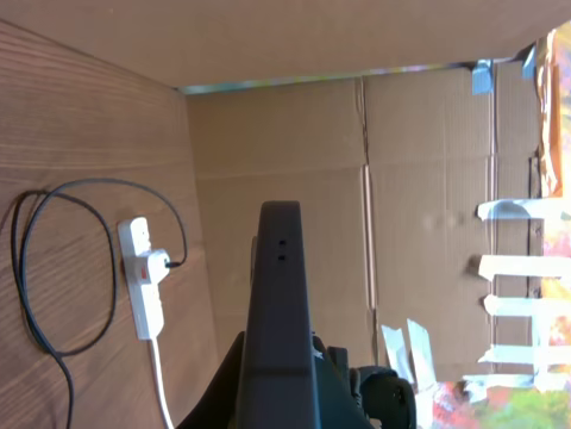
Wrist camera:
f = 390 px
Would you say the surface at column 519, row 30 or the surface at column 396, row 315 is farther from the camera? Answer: The surface at column 396, row 315.
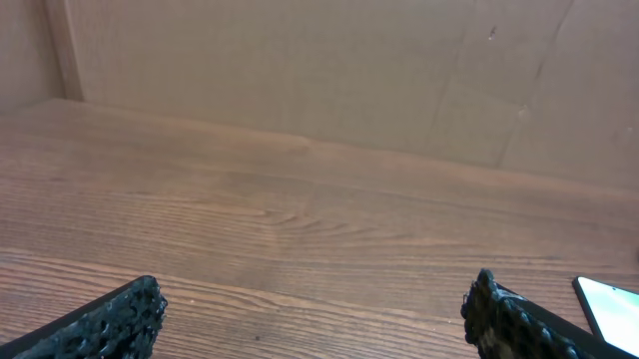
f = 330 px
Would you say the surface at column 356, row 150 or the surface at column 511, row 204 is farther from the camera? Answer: The surface at column 356, row 150.
